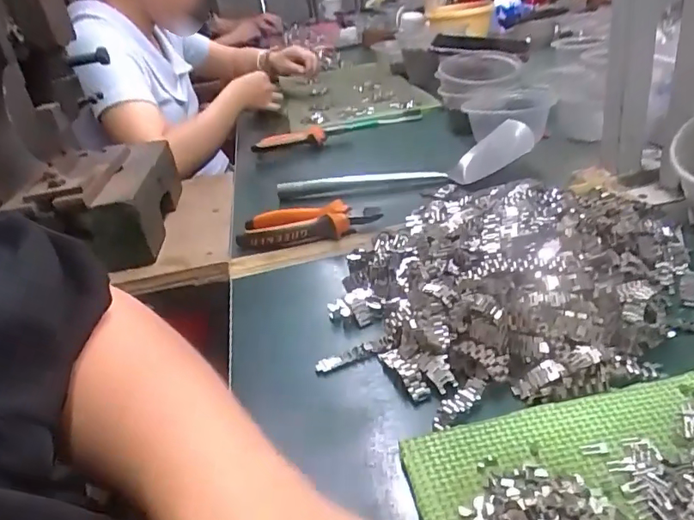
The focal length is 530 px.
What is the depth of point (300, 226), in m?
0.530
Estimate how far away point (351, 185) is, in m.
0.626
